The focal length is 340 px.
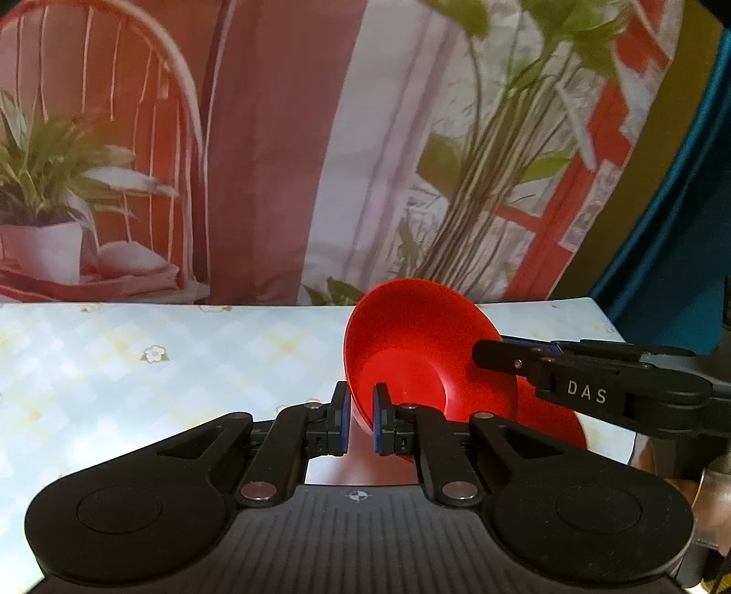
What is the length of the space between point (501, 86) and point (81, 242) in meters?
0.450

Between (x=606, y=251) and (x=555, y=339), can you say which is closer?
(x=555, y=339)

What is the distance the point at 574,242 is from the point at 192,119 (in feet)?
1.593

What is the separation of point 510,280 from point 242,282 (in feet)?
1.128

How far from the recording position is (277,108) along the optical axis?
0.238 meters

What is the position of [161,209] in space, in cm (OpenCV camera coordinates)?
(-18.8, -9.8, 28.0)

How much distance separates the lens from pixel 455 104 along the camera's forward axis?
0.843 feet

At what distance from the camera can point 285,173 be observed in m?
0.286

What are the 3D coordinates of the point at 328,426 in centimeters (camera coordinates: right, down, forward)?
(-0.8, 3.5, 9.8)

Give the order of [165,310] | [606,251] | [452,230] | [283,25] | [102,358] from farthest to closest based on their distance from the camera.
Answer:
[606,251] > [452,230] > [165,310] > [102,358] > [283,25]

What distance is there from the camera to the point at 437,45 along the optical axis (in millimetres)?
214

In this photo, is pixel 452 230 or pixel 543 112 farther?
pixel 452 230

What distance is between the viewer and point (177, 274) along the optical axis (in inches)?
13.52

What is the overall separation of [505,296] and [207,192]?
39.6 cm

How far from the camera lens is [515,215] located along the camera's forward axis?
1.177 feet

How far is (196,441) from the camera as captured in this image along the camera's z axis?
77 mm

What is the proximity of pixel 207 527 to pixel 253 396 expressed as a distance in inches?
8.34

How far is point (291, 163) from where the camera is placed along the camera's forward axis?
11.03 inches

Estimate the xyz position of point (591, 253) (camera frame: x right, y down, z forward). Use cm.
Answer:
(40.8, -9.9, 48.5)

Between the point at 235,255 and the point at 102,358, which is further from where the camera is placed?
the point at 235,255

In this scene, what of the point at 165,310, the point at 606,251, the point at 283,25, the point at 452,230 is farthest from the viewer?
the point at 606,251

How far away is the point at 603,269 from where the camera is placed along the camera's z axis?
0.566 m

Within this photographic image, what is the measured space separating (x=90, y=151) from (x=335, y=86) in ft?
0.745
